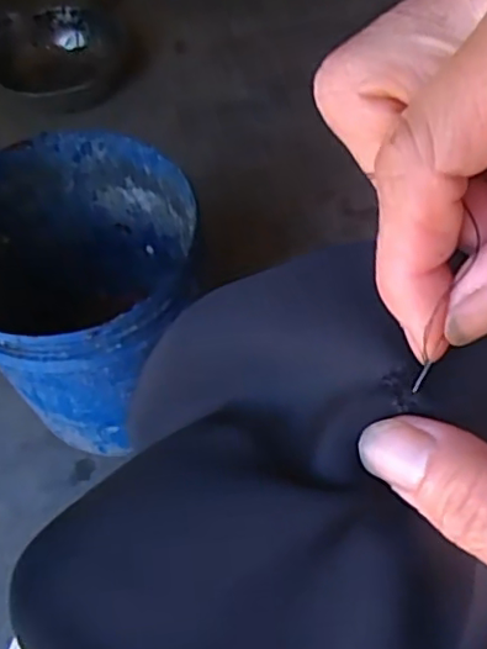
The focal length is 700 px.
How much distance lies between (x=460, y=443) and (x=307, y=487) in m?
0.04

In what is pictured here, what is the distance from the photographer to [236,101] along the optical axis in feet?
3.94

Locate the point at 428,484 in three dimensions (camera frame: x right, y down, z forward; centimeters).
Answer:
(4.1, 3.5, 14.9)

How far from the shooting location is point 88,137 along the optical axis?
0.74 meters

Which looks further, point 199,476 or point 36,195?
point 36,195

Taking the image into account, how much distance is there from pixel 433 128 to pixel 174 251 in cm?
70.8

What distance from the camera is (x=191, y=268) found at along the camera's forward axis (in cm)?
65.6

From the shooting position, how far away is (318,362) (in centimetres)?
18.1

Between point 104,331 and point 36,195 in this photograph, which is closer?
point 104,331

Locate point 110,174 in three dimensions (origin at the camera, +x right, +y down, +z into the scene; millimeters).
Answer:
(-139, -155, 776)

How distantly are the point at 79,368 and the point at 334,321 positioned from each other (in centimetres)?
49.1

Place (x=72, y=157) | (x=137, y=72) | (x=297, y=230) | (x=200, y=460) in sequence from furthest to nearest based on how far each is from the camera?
(x=137, y=72) → (x=297, y=230) → (x=72, y=157) → (x=200, y=460)

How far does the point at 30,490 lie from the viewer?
80.0 cm

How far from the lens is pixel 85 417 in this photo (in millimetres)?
735

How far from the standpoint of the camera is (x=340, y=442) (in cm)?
16.3

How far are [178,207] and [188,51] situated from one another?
0.59m

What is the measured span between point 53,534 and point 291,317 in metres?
0.09

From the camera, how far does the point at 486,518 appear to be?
13.8cm

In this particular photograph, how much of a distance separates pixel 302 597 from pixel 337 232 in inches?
34.30

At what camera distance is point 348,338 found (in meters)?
0.18

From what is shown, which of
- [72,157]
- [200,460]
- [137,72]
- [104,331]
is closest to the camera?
[200,460]

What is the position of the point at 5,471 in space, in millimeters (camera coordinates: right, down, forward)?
(-271, 171, 811)

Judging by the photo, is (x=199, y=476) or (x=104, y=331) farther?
(x=104, y=331)
